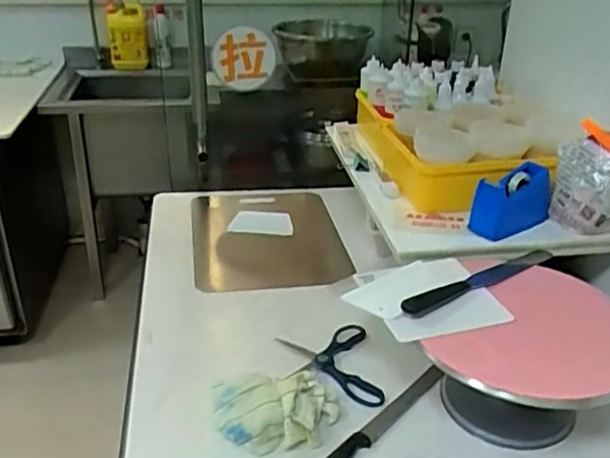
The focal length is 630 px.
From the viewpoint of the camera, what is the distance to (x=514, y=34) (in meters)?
1.30

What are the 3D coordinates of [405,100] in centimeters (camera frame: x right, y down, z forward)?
(19.7, -25.1, 123.2)

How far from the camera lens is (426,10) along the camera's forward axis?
95.14 inches

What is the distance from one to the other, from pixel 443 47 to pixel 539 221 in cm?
166.6

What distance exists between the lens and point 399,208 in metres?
1.05

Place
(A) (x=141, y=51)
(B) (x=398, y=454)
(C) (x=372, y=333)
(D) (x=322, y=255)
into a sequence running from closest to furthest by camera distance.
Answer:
(B) (x=398, y=454), (C) (x=372, y=333), (D) (x=322, y=255), (A) (x=141, y=51)

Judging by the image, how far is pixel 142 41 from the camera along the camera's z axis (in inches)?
102.96

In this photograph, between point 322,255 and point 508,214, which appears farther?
point 322,255

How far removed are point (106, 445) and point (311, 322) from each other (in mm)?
1002

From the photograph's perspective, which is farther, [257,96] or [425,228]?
[257,96]

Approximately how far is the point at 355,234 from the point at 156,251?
1.276ft

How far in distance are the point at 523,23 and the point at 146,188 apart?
1666 mm

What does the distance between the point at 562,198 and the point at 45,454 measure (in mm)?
1539

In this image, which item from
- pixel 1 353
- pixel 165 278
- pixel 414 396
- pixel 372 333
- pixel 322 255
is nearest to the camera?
pixel 414 396

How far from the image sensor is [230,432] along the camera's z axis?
2.566ft

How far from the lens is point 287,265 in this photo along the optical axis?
122.1cm

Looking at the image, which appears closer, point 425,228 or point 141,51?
point 425,228

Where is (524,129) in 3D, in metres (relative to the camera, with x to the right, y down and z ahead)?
(0.389, -0.175, 1.116)

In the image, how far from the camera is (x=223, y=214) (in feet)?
4.72

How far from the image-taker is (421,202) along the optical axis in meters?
1.06

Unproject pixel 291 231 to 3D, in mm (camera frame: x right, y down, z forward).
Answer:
(-27, 5, 1291)

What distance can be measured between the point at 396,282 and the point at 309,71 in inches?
65.86

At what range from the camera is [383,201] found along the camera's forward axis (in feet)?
3.57
